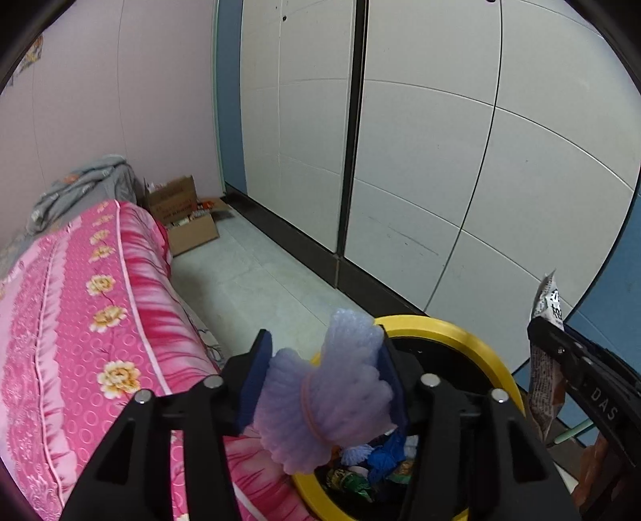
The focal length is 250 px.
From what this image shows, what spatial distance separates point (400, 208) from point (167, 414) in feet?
2.250

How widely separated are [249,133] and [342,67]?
674 mm

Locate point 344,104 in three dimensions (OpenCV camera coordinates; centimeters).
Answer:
(7.1, -49.9, 60.5)

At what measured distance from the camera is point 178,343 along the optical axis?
0.244 meters

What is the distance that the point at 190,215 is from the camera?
1256 millimetres

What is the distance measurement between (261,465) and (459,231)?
0.609m

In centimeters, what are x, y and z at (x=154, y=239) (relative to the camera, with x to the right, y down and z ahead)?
(-43.0, -8.6, 52.8)

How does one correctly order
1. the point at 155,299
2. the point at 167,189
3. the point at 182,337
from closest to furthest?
1. the point at 182,337
2. the point at 155,299
3. the point at 167,189

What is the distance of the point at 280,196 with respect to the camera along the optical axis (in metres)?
1.088

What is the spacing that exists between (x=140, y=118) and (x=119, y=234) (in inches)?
46.93

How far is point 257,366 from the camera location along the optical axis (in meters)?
0.092

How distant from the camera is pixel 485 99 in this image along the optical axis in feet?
1.081

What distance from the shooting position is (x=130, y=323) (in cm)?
21.9

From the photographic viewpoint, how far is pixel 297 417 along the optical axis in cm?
9.3

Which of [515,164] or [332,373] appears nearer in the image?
[332,373]

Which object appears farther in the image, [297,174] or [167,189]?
[167,189]

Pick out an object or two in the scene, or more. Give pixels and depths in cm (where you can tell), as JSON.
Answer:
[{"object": "open cardboard box", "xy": [190, 225], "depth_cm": 122.6}, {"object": "pink flowered cover", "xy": [80, 321]}, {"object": "pale purple foam net", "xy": [329, 397]}, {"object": "yellow-rimmed trash bin", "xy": [441, 329], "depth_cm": 28.0}]

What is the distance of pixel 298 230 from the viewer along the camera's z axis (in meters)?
1.105
